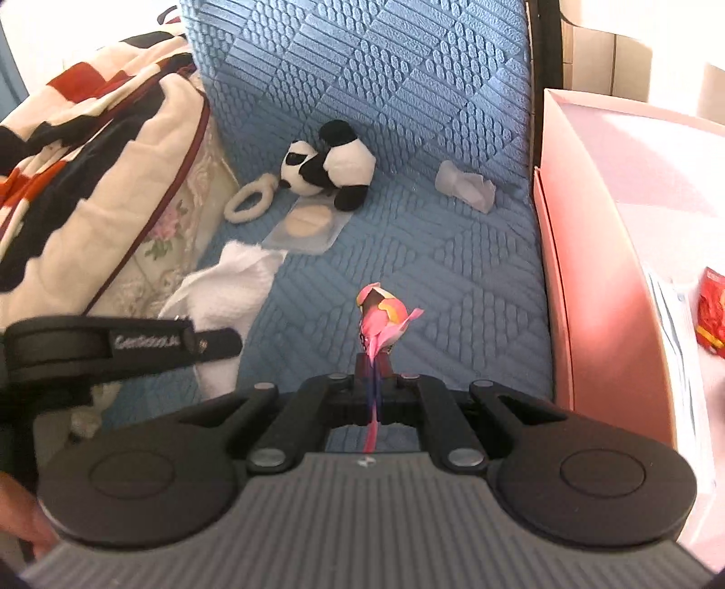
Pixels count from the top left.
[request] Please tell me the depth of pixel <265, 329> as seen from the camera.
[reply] 27.0 cm
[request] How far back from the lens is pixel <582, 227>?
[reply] 16.6 cm
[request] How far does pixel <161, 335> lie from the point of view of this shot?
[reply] 11.4 cm
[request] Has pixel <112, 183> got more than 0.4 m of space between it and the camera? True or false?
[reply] false
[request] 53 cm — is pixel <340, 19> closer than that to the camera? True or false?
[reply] true
